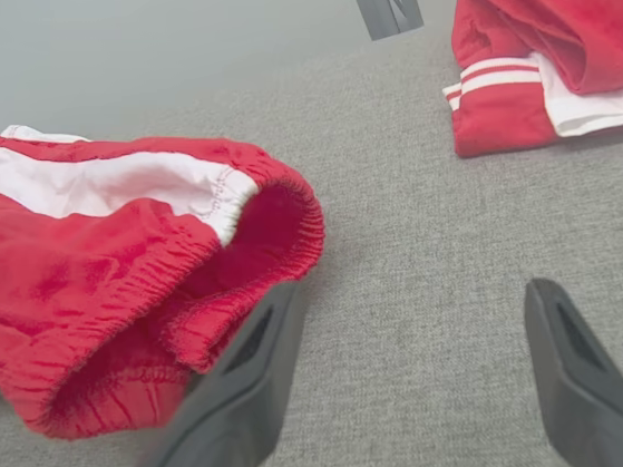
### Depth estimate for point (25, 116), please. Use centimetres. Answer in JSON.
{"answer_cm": 81.8}

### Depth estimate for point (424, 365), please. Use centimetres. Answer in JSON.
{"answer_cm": 15.7}

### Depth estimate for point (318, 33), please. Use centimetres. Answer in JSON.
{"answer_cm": 66.9}

